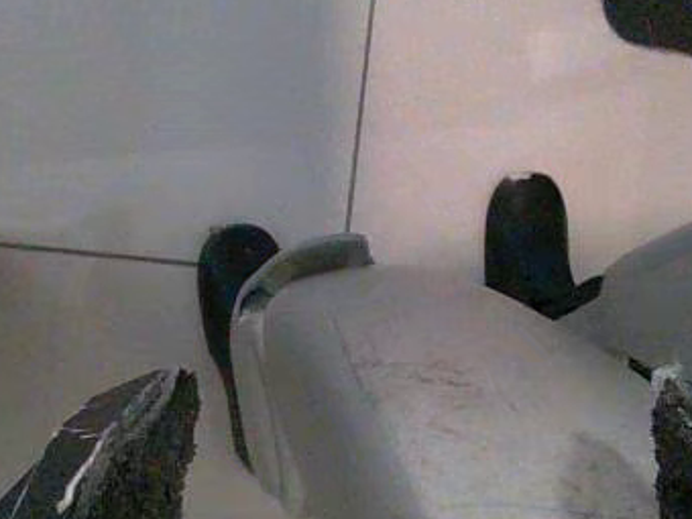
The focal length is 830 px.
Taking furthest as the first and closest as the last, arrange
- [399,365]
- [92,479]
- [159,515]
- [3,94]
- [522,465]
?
[3,94] → [399,365] → [522,465] → [159,515] → [92,479]

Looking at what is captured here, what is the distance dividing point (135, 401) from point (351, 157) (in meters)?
0.56

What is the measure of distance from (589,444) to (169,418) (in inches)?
3.07

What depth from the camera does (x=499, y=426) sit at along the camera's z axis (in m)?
0.15

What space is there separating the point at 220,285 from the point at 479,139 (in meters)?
0.24

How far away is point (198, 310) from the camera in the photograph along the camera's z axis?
644mm

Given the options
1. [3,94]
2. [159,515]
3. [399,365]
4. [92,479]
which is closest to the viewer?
[92,479]

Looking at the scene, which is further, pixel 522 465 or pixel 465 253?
pixel 465 253

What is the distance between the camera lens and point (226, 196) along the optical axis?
2.080 ft

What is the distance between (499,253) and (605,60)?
0.18 metres

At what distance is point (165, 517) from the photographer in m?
0.11

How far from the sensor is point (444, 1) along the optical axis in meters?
0.67

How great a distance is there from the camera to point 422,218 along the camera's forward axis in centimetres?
66.6

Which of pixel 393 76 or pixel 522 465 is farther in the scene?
pixel 393 76

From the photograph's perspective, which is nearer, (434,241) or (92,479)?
(92,479)

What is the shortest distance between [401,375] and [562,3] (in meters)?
0.58

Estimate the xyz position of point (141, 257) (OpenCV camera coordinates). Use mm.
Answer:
(-157, -2, 628)

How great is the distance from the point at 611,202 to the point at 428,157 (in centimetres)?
16.2

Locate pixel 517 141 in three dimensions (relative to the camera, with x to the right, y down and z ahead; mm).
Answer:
(138, -95, 681)

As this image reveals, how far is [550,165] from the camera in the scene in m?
0.69

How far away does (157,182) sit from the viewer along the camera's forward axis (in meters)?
0.62

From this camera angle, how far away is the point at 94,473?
0.09m

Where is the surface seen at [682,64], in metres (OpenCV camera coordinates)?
(0.281, -0.164, 0.712)
